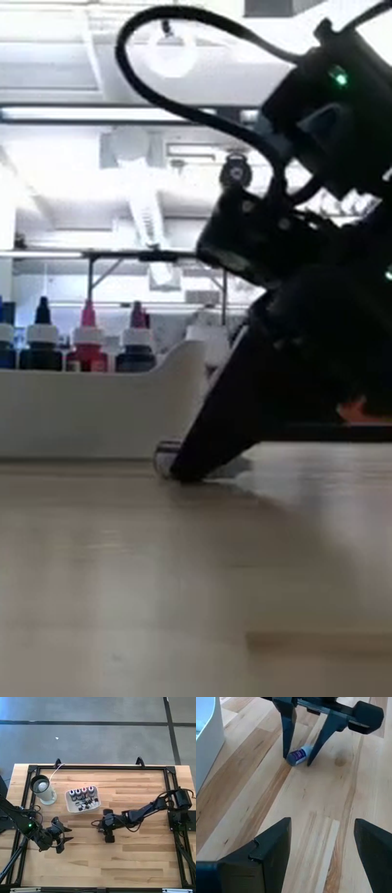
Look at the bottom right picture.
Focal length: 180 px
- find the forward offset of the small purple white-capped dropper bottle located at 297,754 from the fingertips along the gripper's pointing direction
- Approx. 17 cm.
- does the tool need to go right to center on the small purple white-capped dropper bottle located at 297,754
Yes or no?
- No.
